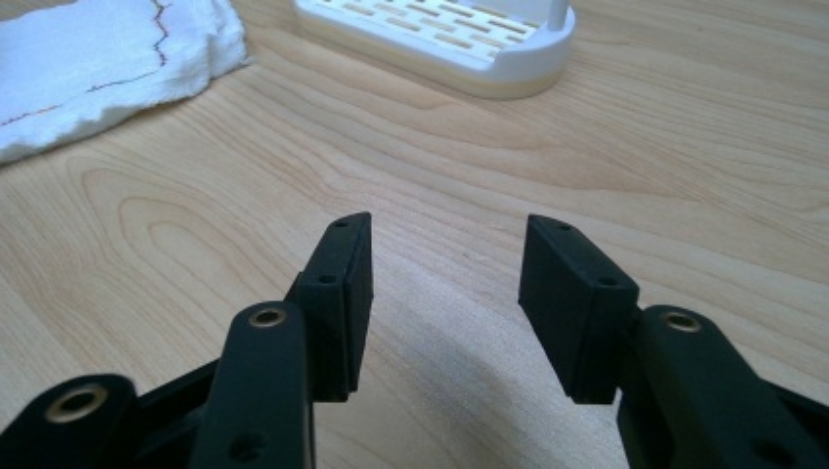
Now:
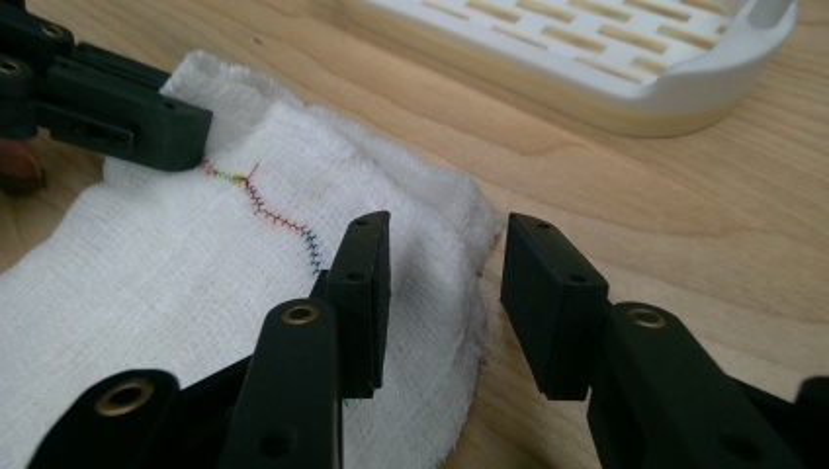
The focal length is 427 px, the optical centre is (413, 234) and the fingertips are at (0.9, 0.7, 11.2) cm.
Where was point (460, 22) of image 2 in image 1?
[366, 18]
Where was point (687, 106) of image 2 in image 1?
[515, 74]
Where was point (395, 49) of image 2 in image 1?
[335, 47]
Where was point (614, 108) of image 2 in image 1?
[473, 77]
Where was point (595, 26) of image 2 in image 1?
[452, 19]
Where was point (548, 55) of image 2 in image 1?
[425, 39]
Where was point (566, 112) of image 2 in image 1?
[444, 82]
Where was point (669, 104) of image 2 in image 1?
[507, 73]
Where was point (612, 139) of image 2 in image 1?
[477, 100]
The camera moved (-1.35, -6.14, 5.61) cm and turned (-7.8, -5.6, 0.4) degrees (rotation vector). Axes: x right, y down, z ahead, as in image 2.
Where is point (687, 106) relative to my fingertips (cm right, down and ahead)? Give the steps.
Same point in image 1: (515, 74)
Lens distortion: small
Corrected for the turn = (515, 74) rotated by (7.8, 5.6, -0.4) degrees = (567, -3)
Parallax in x = 567 − 687 = -120 px
Pixels from centre = 567 − 413 = 154 px
Depth = (focal length × move right − pixels from centre × move ahead) / parallax = (427 × (-1.35) − 154 × 5.61) / (-120) = (-576.45 − 863.94) / (-120) = -1440.39 / (-120) = 12.0 cm
Right of the camera = (x − centre x) × depth / focal length = (687 − 413) × 12.0 / 427 = 7.7 cm
Down from the camera = (y − centre y) × depth / focal length = (106 − 234) × 12.0 / 427 = -3.6 cm
Offset = (right, down, depth) − fingertips = (7.7, -3.6, 12.0) − (0.9, 0.7, 11.2) = (6.8, -4.3, 0.8) cm
Would the fingertips close on that exact spot? no
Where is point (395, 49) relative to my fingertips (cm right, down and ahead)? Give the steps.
Same point in image 1: (335, 47)
Lens distortion: small
Corrected for the turn = (335, 47) rotated by (7.8, 5.6, -0.4) degrees = (372, -23)
Parallax in y = -23 − 49 = -72 px
Pixels from centre = -23 − 234 = -257 px
Depth = (focal length × move down − pixels from centre × move ahead) / parallax = (427 × (-6.14) − (-257) × 5.61) / (-72) = (-2621.78 − (-1441.77)) / (-72) = -1180.01 / (-72) = 16.4 cm
Right of the camera = (x − centre x) × depth / focal length = (395 − 413) × 16.4 / 427 = -0.7 cm
Down from the camera = (y − centre y) × depth / focal length = (49 − 234) × 16.4 / 427 = -7.1 cm
Offset = (right, down, depth) − fingertips = (-0.7, -7.1, 16.4) − (0.9, 0.7, 11.2) = (-1.6, -7.8, 5.2) cm
Would the fingertips close on that exact spot? no
